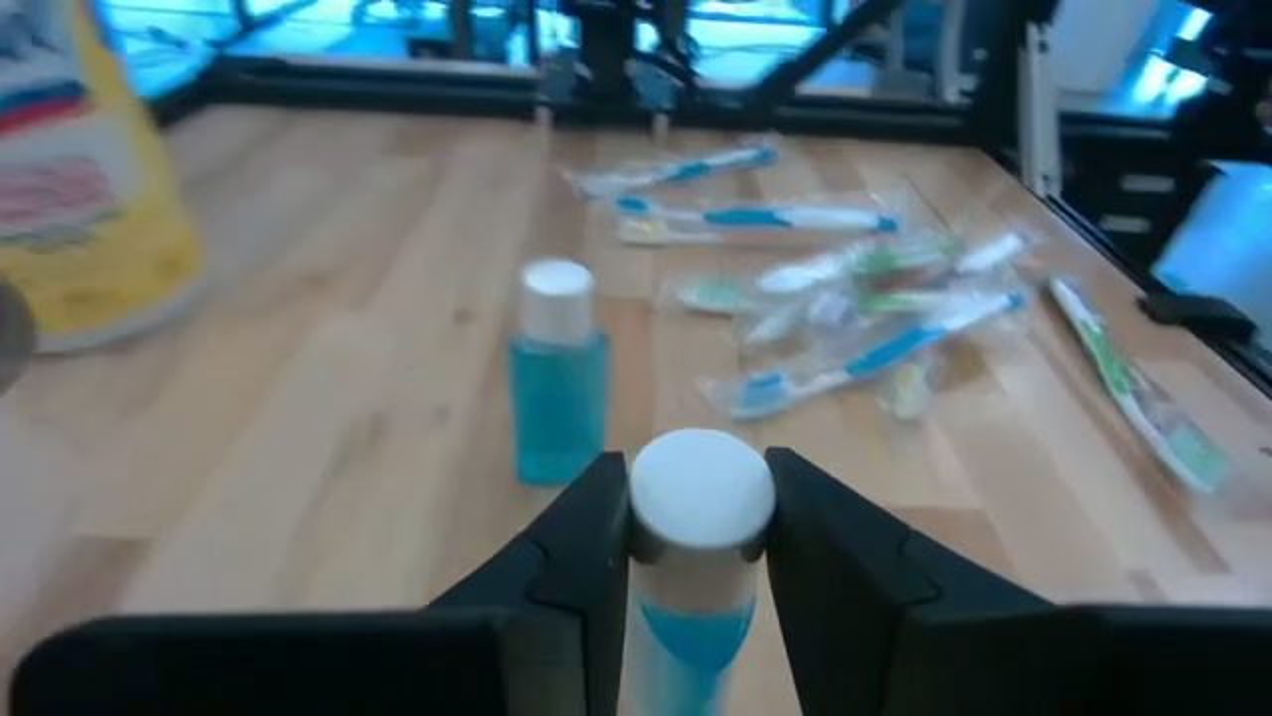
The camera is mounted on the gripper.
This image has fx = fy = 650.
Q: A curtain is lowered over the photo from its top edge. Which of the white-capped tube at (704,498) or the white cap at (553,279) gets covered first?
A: the white cap
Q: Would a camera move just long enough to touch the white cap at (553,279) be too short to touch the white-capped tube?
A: no
